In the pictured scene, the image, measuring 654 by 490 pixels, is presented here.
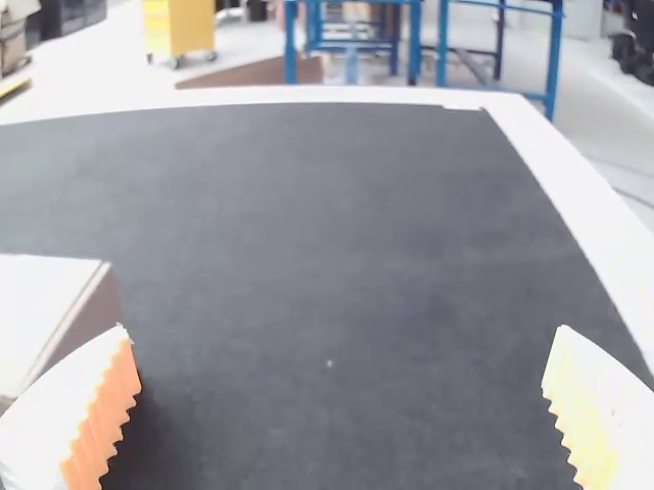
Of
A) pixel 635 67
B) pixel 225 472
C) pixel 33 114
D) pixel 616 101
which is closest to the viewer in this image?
pixel 225 472

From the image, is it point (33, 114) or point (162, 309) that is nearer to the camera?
point (162, 309)

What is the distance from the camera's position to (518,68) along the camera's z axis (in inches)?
185.68

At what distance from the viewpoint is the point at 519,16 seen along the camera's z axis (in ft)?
21.562

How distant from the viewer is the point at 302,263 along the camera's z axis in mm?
497

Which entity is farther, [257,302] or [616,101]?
[616,101]

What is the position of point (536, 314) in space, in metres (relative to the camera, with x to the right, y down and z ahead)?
(0.164, 0.047, 0.431)

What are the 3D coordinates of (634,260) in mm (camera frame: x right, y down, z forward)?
(316, 4, 516)

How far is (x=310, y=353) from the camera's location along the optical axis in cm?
39.5

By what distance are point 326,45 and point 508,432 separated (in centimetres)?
399.9

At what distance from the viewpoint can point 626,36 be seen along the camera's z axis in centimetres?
561.5

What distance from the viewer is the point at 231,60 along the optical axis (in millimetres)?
4854

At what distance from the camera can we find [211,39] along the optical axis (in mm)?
4811

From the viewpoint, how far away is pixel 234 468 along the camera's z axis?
30.4 centimetres

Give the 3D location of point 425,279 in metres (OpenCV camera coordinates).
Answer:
(0.077, 0.019, 0.476)

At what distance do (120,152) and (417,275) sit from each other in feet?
1.637

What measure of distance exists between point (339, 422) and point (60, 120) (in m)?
0.878

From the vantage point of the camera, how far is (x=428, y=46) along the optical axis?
4103 millimetres

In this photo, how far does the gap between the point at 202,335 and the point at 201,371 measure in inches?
1.55

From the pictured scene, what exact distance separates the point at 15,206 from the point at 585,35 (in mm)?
8257

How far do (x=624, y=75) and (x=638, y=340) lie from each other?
6.674m

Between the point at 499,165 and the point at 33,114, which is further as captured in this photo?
the point at 33,114

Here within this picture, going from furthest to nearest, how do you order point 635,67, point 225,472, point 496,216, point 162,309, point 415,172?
point 635,67
point 415,172
point 496,216
point 162,309
point 225,472
